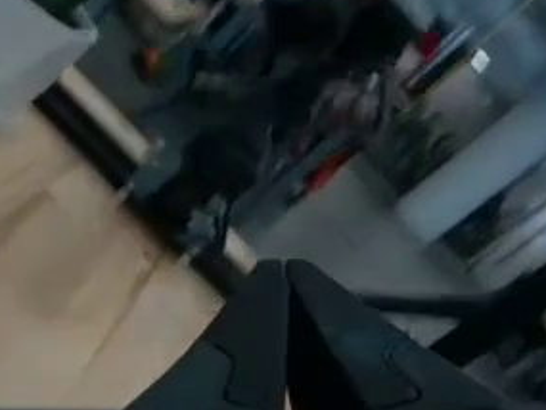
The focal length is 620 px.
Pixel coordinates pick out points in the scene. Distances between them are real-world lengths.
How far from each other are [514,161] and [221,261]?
4.63m

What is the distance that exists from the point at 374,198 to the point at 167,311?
4.79 metres

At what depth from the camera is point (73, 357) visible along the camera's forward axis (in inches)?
19.34

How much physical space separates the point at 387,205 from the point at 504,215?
0.92m

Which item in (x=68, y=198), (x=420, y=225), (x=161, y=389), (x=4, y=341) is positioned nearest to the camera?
(x=161, y=389)

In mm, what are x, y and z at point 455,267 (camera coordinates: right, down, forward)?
(1504, 515, 5301)

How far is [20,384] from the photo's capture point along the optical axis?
1.410 ft

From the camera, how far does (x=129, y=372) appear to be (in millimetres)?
534

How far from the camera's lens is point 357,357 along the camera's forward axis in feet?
0.23

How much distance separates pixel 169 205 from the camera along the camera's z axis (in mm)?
754

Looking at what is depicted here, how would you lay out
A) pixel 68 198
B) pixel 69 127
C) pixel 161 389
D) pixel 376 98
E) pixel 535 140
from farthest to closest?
pixel 535 140 → pixel 69 127 → pixel 68 198 → pixel 376 98 → pixel 161 389

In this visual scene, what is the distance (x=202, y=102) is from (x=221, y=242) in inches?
10.58

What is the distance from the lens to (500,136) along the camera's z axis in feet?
16.22

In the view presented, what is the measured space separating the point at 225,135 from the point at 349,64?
0.23 metres

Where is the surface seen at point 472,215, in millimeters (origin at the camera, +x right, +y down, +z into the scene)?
(1606, 82, 5161)

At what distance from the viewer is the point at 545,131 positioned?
16.030 feet

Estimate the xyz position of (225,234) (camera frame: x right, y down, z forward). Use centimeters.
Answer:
(-6.4, 3.8, 80.8)

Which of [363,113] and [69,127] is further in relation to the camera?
[69,127]

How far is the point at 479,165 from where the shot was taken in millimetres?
5012

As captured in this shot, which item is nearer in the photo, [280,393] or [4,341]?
[280,393]

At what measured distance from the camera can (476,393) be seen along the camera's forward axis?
0.211 feet

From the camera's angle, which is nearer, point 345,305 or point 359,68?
point 345,305

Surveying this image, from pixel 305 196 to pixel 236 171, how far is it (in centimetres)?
372.8
